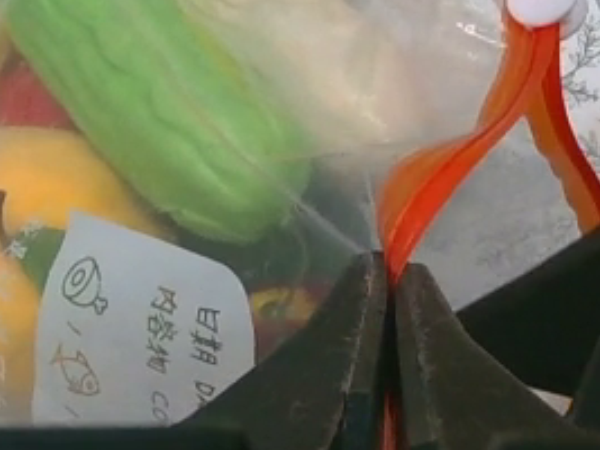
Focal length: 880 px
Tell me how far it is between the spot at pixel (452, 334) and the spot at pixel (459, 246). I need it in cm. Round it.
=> 25
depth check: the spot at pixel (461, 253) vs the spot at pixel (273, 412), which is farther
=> spot at pixel (461, 253)
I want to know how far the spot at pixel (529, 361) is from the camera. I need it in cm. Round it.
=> 24
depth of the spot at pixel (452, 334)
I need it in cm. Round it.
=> 11
